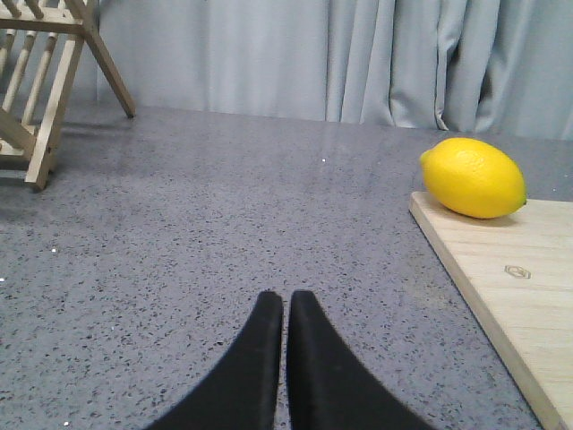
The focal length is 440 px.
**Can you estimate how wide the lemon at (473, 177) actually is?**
6.3 centimeters

